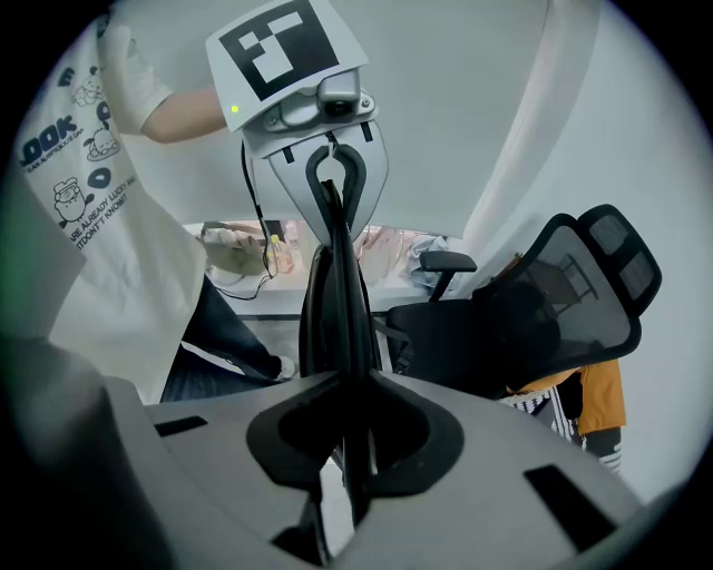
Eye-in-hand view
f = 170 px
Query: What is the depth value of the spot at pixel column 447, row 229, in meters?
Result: 0.738 meters
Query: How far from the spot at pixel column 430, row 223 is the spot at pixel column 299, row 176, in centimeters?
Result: 73.0 centimeters
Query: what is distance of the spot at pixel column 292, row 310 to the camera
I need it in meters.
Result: 0.983 meters
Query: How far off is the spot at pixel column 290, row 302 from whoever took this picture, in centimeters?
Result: 91.6 centimeters
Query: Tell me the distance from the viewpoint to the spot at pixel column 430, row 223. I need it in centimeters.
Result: 71.0 centimeters
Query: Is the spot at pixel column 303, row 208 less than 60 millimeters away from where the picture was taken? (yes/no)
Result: no
